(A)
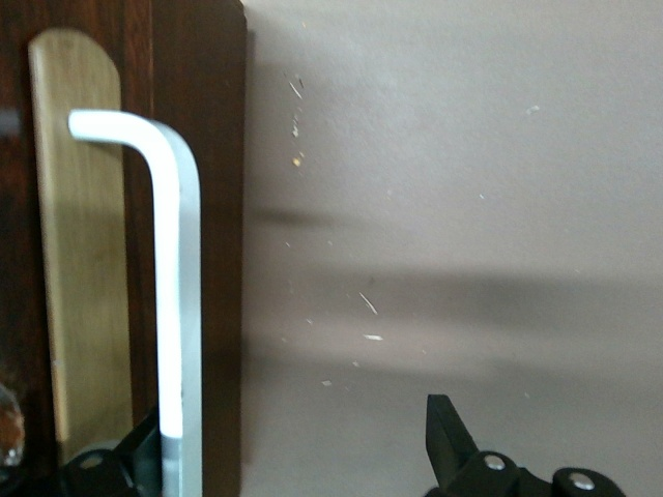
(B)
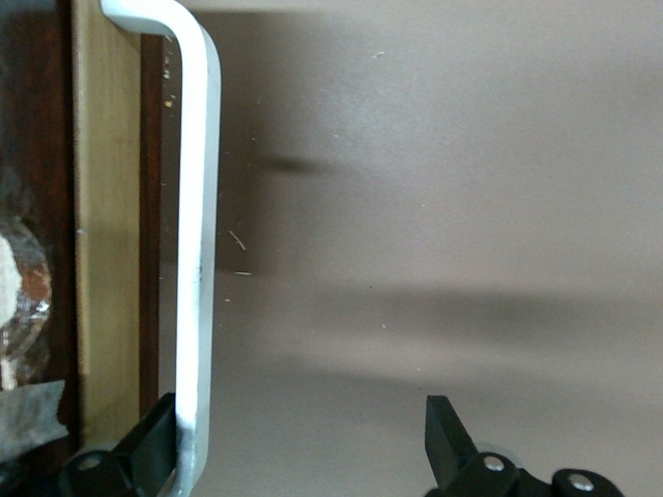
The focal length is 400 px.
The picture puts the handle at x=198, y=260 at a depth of 12.9 cm.
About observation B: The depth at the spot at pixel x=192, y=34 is 12.5 cm.
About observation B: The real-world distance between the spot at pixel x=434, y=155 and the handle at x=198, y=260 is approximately 17.4 cm.
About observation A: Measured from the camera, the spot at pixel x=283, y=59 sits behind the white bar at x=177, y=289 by 13.1 cm.
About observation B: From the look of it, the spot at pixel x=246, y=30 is 25.4 cm from the camera.
